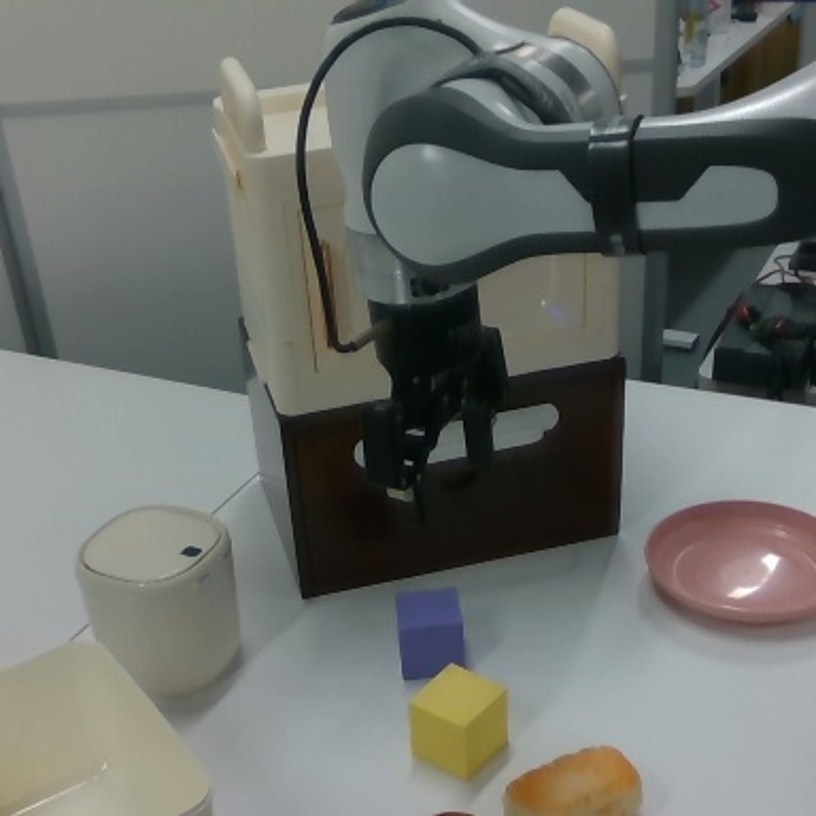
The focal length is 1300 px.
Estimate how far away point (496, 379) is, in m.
0.957
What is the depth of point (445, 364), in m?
0.863
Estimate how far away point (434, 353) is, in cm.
85.9
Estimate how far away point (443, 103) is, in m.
0.677
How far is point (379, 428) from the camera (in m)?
0.867
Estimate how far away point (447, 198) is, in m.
0.671
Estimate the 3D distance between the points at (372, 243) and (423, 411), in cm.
12.7
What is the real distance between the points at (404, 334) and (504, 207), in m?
0.199
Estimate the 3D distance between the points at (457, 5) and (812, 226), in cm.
26.7
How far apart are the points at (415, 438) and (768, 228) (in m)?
0.326
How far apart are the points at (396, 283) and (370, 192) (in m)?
0.132
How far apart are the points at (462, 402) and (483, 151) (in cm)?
28.7
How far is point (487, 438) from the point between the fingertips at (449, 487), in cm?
4.8
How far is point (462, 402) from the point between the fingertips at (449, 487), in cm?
6.9
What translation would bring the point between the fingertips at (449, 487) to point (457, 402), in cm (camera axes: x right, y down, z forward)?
0.3, -6.0, -3.8
